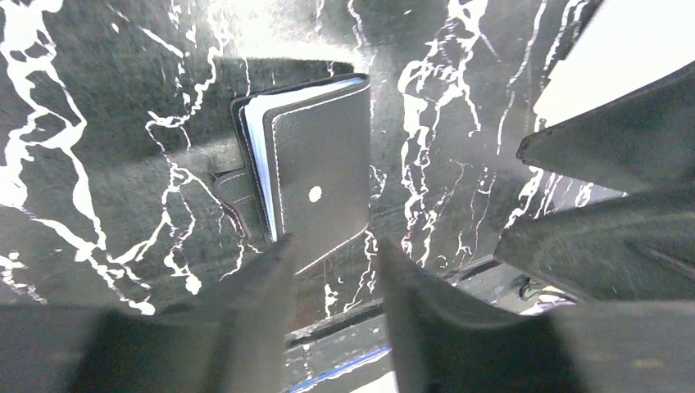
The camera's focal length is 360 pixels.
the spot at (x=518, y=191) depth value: 13.4 inches
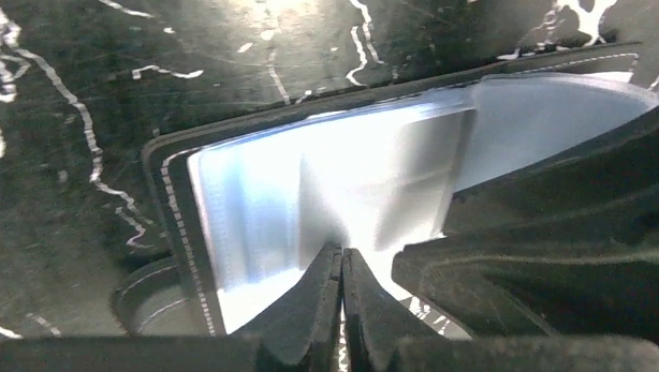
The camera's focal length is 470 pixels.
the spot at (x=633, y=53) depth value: 6.3 inches
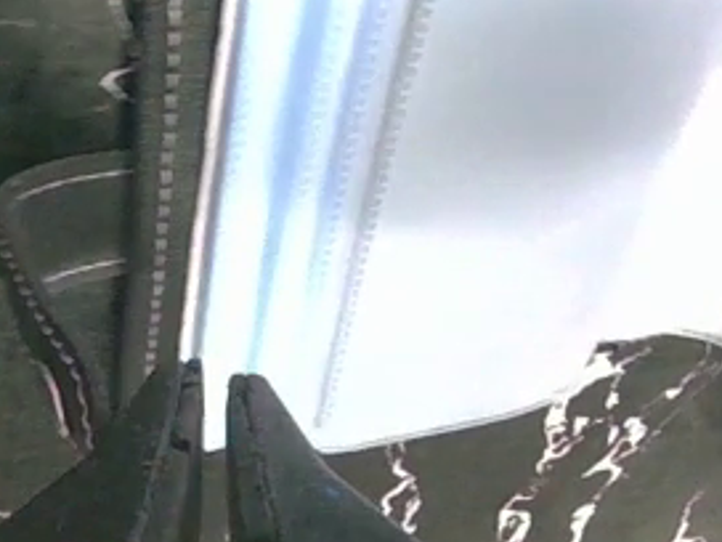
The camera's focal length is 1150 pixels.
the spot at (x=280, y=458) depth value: 4.3 inches
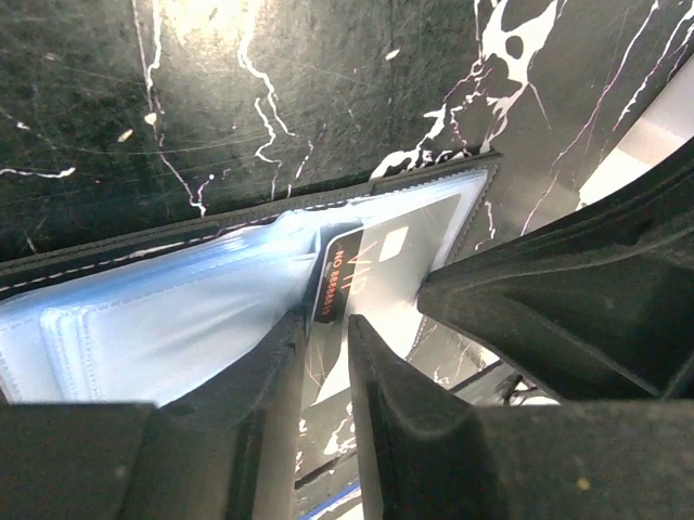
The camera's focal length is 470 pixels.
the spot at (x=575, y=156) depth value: 7.6 inches
